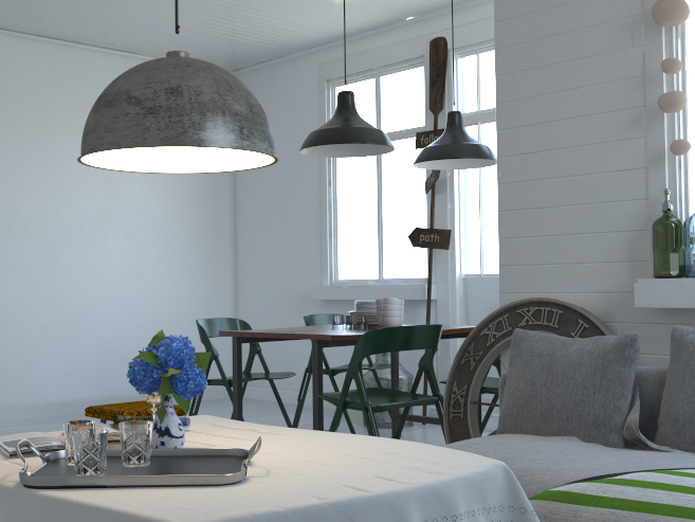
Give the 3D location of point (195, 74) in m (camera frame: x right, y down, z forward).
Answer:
(-0.43, -0.52, 2.62)

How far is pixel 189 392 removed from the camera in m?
2.69

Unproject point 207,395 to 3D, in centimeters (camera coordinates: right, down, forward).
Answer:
(-153, 147, 1017)

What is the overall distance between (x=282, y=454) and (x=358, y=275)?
6540 mm

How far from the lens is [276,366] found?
394 inches

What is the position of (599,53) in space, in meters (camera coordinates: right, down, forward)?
(1.25, -1.03, 4.77)

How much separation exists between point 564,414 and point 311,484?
6.63 ft

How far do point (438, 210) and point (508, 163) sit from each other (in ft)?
10.9

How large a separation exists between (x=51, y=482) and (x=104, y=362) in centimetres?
724

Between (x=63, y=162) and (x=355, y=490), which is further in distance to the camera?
(x=63, y=162)

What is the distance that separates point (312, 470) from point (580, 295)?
267cm

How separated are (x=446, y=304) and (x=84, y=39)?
435 cm

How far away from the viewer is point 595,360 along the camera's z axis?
13.5ft

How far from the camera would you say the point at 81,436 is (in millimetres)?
2339

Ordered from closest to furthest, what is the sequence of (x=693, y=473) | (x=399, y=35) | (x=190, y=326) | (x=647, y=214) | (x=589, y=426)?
(x=693, y=473) → (x=589, y=426) → (x=647, y=214) → (x=399, y=35) → (x=190, y=326)

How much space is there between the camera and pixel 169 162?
10.1 feet

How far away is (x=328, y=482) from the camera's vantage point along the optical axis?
2.37 metres

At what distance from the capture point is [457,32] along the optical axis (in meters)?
8.34

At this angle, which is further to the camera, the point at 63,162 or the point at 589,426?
the point at 63,162

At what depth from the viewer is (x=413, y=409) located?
864 centimetres

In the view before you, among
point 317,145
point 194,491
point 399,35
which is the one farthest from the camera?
point 399,35

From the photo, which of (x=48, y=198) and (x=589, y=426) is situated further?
(x=48, y=198)

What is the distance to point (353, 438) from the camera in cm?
302
